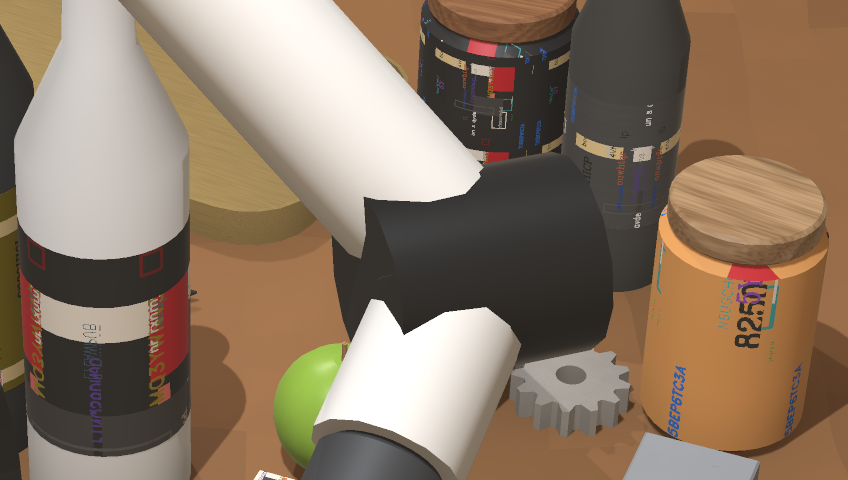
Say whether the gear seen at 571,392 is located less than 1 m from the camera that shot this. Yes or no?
no

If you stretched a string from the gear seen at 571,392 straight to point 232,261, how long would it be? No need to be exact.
roughly 0.2 m

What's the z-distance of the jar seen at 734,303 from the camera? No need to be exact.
roughly 1.3 m

